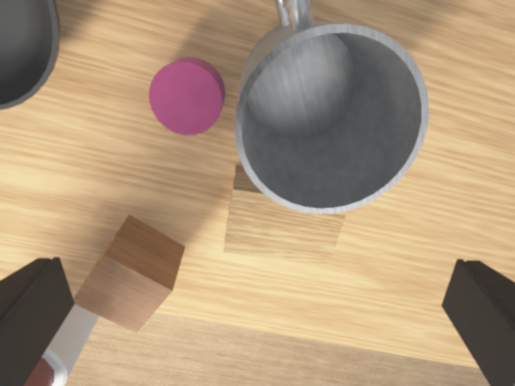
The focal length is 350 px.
Robot, how far are your fingertips from the cylinder? My estimate: 0.159 meters.
Gripper needs to go left or right to reach the block seen at [277, 227]? Going by the photo, right.
